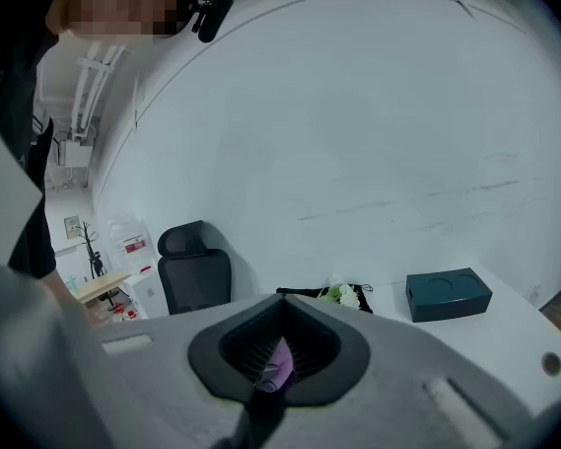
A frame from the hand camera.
camera-to-surface at (263, 140) distance:
528 mm
distance camera to the surface at (338, 205):
485 mm
the surface at (183, 152) z distance from camera:
691 mm
